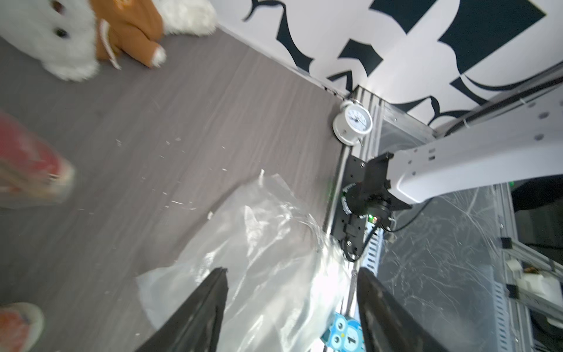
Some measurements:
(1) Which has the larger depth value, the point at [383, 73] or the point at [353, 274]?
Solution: The point at [383, 73]
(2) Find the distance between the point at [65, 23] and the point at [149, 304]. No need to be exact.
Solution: 40 cm
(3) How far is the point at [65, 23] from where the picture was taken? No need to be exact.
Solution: 29 cm
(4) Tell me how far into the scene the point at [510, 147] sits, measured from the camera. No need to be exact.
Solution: 18 cm
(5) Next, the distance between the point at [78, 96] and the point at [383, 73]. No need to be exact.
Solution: 65 cm
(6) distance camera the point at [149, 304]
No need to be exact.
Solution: 28 cm
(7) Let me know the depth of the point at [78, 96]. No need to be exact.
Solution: 34 cm
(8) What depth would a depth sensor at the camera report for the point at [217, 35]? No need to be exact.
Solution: 48 cm
